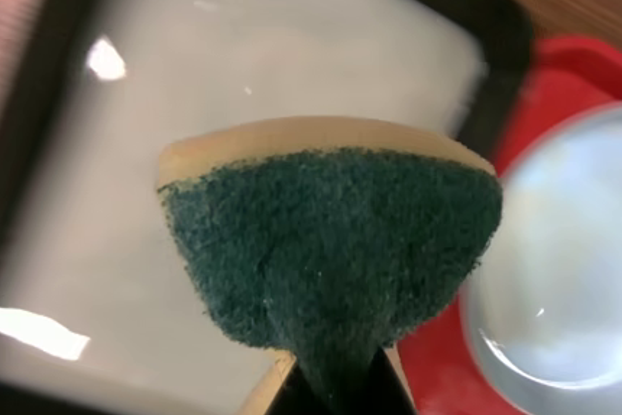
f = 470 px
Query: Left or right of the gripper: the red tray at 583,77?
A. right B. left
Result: A
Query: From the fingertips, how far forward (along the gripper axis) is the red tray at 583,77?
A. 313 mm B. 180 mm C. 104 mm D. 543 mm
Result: B
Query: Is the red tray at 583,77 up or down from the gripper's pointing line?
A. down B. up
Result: B
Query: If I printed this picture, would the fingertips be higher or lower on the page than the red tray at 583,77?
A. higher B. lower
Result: B
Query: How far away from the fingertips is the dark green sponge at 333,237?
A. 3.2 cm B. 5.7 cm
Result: A
